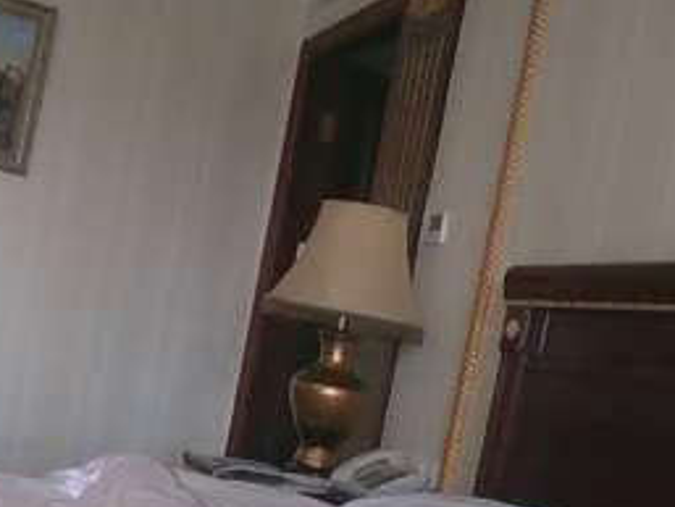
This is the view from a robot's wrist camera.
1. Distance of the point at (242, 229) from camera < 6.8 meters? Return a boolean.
true
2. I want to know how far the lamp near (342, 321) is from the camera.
2.71 meters
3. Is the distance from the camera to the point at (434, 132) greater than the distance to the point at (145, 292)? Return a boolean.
false
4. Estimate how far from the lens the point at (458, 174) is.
2.92 meters
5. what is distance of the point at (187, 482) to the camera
1.65 meters
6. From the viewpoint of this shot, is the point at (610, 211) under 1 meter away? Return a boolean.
false
